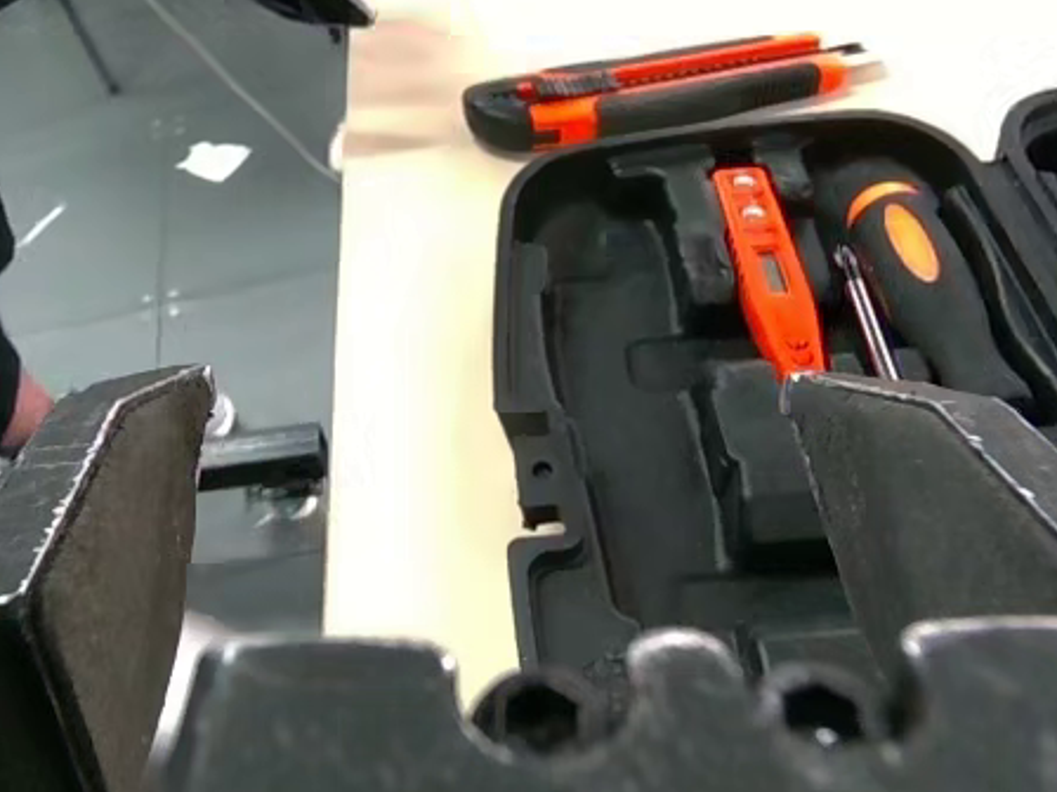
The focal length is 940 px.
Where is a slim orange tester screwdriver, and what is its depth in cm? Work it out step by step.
Pixel: (763, 265)
Endpoints: (736, 279), (800, 261)
Size in pixels = sqrt((800 - 736)**2 + (279 - 261)**2) = 66 px
True size ~ 1.9 cm
Distance = focal length * true size / size in pixels = 940 * 1.9 / 66 = 27.1 cm
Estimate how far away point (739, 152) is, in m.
0.293
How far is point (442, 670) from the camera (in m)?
0.051
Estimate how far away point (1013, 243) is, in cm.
24.8
